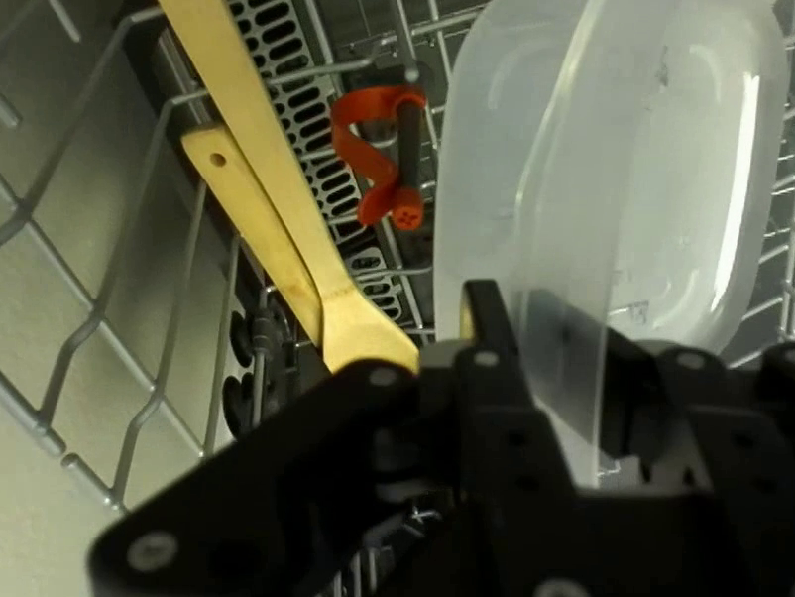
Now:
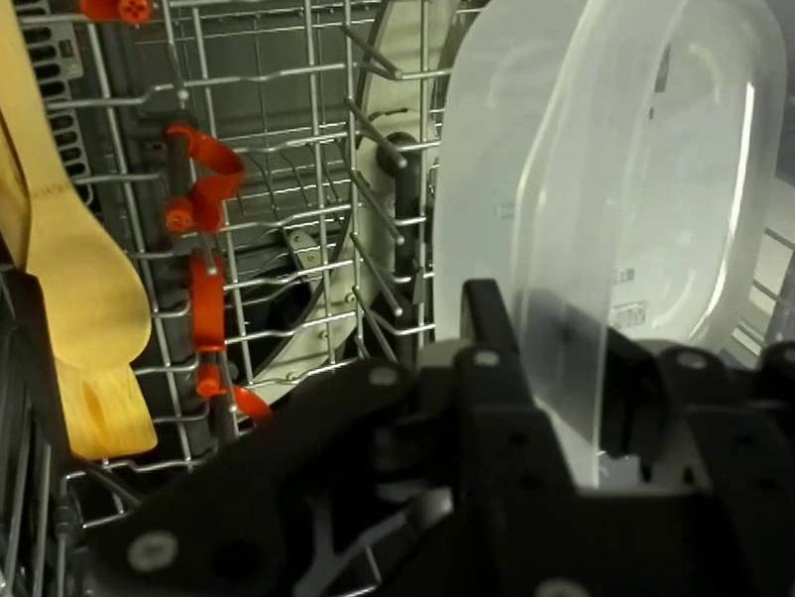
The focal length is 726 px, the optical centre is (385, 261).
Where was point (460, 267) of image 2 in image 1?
moved
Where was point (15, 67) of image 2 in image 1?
[298, 200]
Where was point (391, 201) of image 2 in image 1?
hidden
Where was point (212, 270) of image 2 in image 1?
hidden
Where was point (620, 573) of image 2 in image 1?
on the gripper
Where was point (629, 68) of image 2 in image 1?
moved
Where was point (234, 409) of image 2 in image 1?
hidden
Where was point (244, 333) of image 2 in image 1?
hidden
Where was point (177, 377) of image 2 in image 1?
hidden
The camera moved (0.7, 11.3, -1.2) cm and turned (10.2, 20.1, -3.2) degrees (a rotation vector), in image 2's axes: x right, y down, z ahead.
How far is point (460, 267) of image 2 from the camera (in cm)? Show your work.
In image 1: it moved, so can't triangulate
Estimated depth: about 20.2 cm
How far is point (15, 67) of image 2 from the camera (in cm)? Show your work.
In image 1: (298, 200)
Lens distortion: small
Corrected for the turn = (298, 200) rotated by (-10.2, -20.1, 3.2) degrees = (16, 318)
Disparity in y = 318 - 67 = 251 px
Pixels from centre = 318 - 261 = 57 px
Depth = (focal length * move down - pixels from centre * move ahead) / disparity = (726 * 11.3 - 57 * (-1.2)) / 251 = (8203.8 - (-68.4)) / 251 = 8272.2 / 251 = 33.0 cm
